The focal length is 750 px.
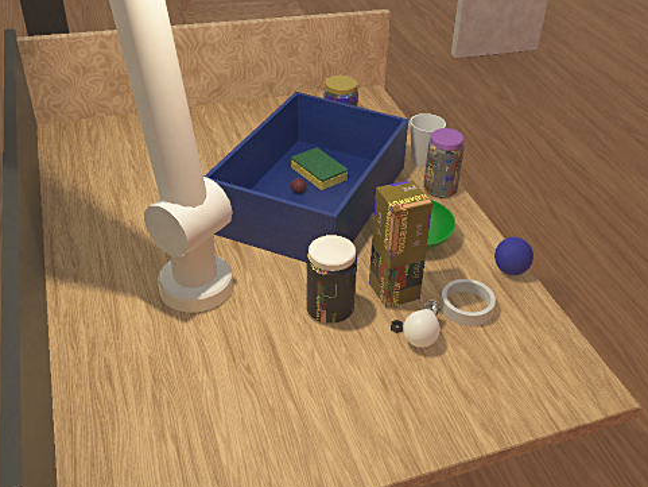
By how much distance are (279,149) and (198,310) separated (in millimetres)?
484

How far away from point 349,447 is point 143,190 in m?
0.73

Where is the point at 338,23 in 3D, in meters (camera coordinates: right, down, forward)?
(0.036, -0.527, 1.776)

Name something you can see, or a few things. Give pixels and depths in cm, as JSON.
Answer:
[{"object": "jar", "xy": [443, 162], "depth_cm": 146.5}, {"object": "box", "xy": [399, 242], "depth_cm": 118.1}, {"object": "bulb", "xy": [423, 325], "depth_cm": 116.2}]

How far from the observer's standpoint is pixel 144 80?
104.1cm

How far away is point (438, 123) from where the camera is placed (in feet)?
5.25

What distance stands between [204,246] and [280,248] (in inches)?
7.60

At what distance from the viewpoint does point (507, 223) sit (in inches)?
100.10

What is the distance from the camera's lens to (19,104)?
1403 mm

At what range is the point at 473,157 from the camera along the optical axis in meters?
2.88

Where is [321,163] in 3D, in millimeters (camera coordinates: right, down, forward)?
(-5, -166, 1560)

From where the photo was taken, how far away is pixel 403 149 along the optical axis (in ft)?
5.13

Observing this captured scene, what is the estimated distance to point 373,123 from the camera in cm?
157.0

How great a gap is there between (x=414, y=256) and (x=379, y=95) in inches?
30.26

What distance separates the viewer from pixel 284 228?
133.0cm
